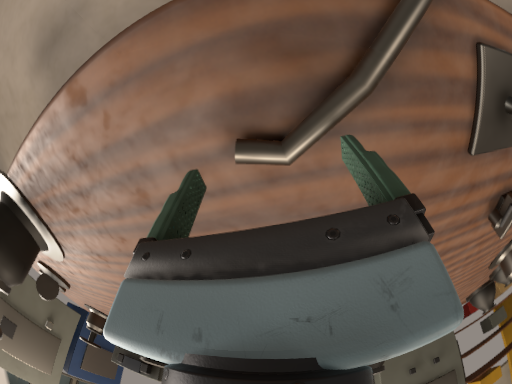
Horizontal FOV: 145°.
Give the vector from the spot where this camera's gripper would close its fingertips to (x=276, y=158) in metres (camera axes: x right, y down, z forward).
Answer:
(0.008, -0.007, 0.021)

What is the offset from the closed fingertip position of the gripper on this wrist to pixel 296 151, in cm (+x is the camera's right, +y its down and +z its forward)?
(2.5, -1.2, 1.6)

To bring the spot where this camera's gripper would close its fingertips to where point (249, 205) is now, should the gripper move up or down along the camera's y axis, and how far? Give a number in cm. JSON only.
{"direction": "down", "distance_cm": 3.8}

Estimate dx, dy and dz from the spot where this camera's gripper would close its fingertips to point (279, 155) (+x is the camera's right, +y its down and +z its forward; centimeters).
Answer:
(1.0, -0.9, 1.9)

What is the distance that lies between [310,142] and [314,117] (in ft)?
0.070

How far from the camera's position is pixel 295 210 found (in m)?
0.238

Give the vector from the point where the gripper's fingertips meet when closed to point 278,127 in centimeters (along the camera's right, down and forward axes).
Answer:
(1.1, -3.7, 2.7)

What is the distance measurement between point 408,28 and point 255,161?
0.591ft

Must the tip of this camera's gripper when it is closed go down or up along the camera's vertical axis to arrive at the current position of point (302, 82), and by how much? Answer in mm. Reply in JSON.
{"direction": "up", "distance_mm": 70}

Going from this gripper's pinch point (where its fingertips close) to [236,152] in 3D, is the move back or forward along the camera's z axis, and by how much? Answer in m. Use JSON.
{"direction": "forward", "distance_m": 0.020}

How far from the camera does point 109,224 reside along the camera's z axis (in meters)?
0.281

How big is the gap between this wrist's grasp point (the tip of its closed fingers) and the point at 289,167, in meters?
0.057

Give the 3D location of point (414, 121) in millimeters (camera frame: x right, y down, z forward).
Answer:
(165, -74, 158)

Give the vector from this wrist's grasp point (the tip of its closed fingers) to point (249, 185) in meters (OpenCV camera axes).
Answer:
(-0.017, 0.015, 0.068)

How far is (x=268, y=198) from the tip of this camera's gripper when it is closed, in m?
0.083

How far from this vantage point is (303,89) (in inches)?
6.08

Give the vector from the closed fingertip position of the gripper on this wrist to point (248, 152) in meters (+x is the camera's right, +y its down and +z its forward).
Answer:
(-0.016, -0.012, 0.020)

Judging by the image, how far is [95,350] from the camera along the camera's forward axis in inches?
75.05

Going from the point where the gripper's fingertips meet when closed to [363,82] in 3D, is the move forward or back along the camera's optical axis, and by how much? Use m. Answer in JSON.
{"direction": "back", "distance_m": 0.025}
